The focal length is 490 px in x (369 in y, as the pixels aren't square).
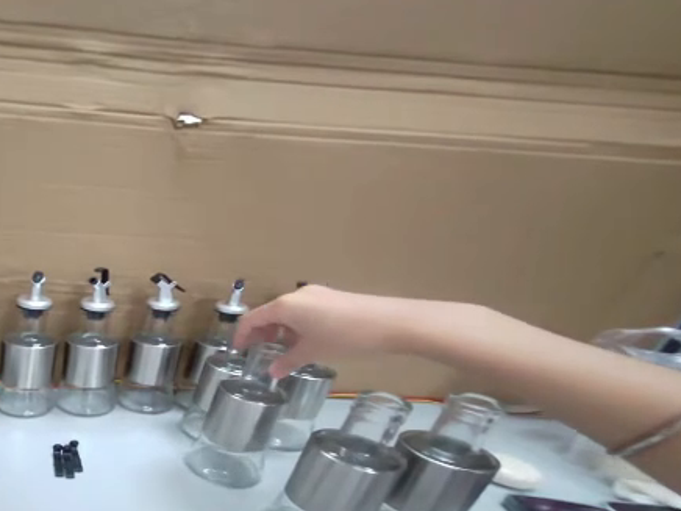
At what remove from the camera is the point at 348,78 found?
0.529 m

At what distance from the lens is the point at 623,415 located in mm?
276

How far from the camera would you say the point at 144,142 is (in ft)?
1.484

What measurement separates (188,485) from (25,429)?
16.2 centimetres

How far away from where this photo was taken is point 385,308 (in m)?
0.326

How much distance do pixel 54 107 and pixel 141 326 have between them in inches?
10.87

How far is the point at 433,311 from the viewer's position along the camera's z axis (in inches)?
12.69

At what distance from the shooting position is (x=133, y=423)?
1.426ft

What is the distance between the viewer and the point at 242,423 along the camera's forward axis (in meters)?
0.379

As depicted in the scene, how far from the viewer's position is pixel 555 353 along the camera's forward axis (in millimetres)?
294

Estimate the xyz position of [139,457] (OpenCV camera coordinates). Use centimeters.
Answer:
(-14.2, 21.9, 37.1)

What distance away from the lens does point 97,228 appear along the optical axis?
457mm

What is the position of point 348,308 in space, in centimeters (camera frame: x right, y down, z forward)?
(0.6, 4.0, 32.9)

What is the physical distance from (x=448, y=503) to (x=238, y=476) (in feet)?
0.458

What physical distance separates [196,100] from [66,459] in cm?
42.5

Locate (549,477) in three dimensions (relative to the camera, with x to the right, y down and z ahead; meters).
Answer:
(0.175, 0.263, 0.543)
